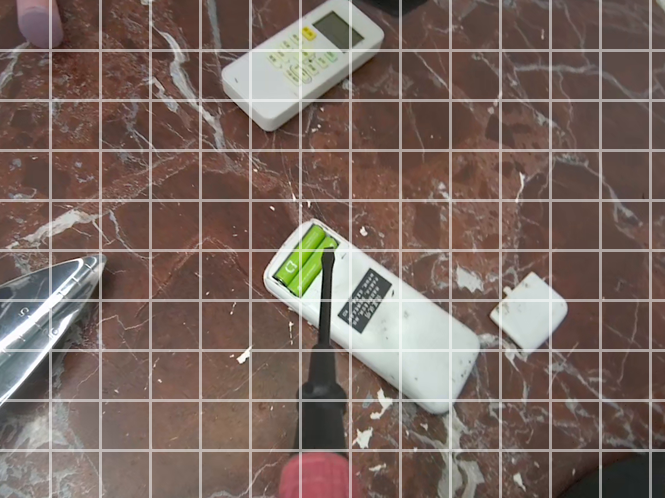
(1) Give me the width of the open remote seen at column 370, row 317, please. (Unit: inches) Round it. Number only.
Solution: 2
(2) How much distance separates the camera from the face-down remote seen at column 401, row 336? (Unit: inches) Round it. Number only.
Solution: 9
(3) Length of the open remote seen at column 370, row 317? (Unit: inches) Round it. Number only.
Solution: 5
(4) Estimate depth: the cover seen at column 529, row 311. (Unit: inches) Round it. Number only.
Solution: 10
